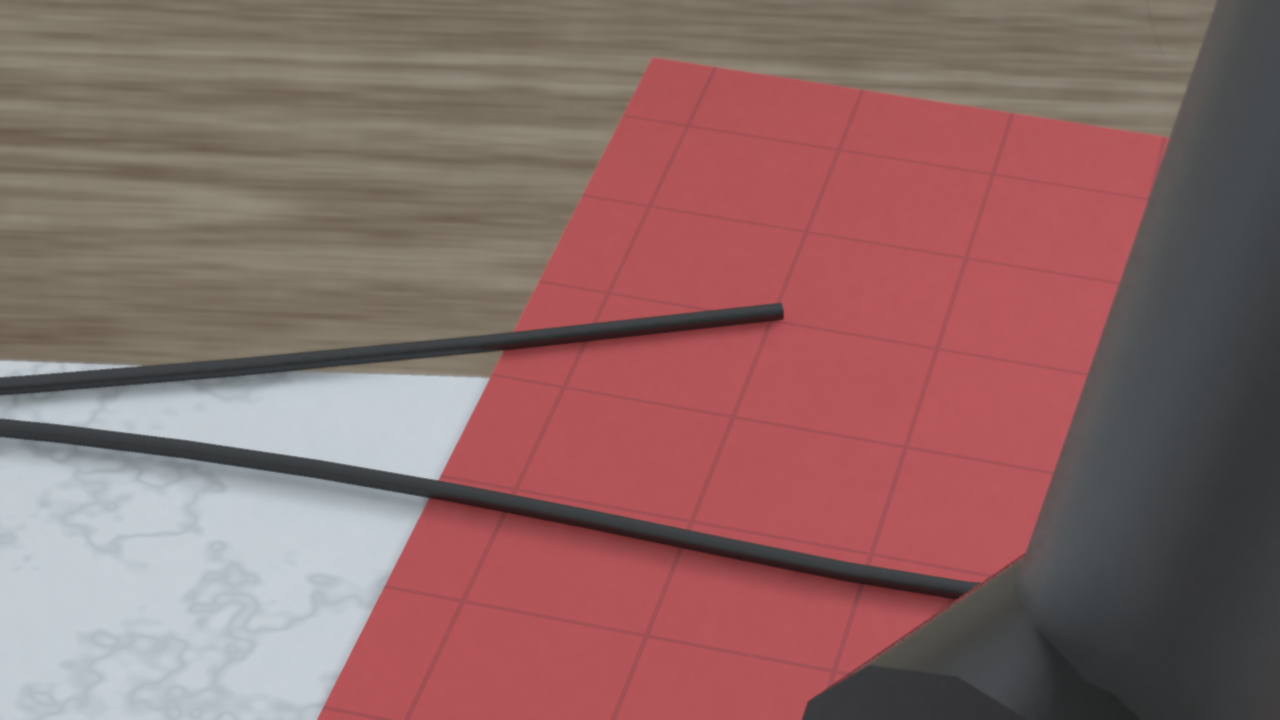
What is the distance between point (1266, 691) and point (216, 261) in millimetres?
734

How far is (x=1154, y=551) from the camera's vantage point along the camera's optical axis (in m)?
0.293

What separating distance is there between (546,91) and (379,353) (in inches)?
15.54

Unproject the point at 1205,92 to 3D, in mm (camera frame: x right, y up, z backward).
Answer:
(47, 22, -274)

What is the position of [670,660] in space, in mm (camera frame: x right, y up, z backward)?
(5, -47, -519)

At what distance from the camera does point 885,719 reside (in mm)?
317

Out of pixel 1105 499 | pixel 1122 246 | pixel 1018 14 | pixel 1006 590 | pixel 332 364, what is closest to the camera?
pixel 1105 499

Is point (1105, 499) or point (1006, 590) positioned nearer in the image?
point (1105, 499)

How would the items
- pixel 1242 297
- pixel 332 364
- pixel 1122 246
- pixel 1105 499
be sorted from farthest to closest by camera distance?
pixel 1122 246
pixel 332 364
pixel 1105 499
pixel 1242 297

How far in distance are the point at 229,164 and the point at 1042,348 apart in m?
0.441

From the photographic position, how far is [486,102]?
0.969 metres

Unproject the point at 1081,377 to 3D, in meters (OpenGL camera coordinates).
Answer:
(0.078, -0.003, -0.585)

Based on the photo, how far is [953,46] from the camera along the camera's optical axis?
3.133ft

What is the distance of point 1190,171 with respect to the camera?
0.276 metres

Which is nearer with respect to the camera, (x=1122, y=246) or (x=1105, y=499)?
(x=1105, y=499)

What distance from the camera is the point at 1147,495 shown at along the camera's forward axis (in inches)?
11.45

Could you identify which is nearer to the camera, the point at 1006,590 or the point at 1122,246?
the point at 1006,590

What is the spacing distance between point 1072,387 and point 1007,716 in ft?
0.930

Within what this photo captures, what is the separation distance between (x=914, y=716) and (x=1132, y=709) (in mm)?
21

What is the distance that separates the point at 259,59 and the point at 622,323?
397mm

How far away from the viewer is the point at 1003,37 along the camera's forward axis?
0.953 meters

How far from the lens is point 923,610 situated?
0.531m

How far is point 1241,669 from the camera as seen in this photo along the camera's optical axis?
295 mm
